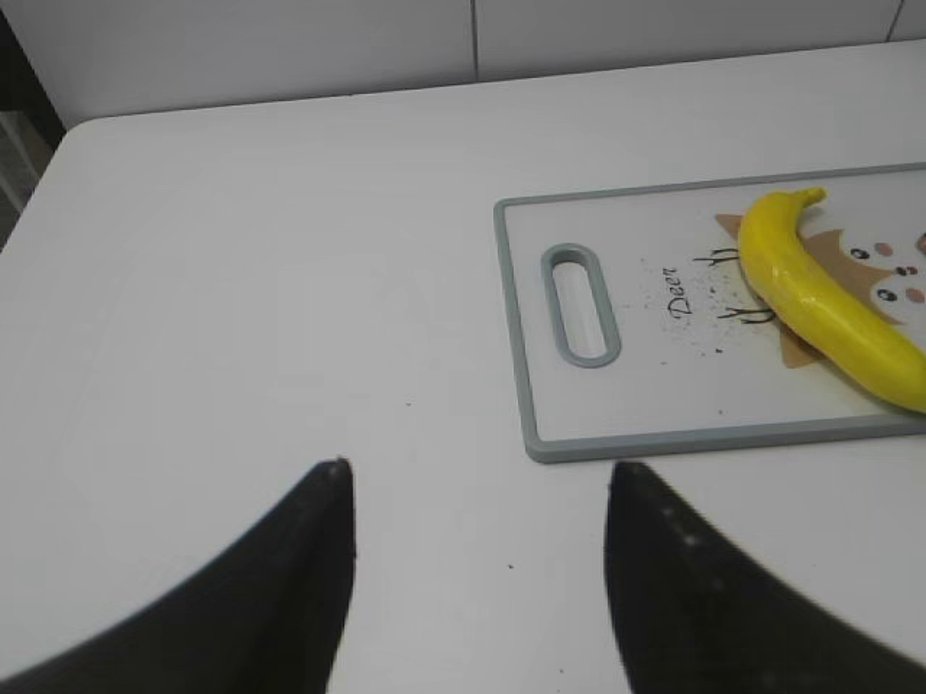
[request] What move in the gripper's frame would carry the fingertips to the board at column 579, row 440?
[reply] Right: 5.9 centimetres, down: 12.6 centimetres and forward: 24.9 centimetres.
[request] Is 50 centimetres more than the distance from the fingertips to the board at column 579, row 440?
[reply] Yes.
